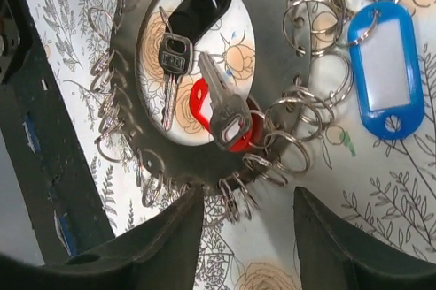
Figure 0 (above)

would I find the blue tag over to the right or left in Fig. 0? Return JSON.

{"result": "right"}

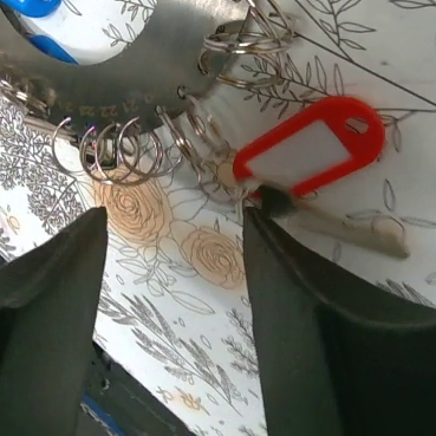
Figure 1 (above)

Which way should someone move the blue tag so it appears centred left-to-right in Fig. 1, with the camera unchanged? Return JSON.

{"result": "right"}

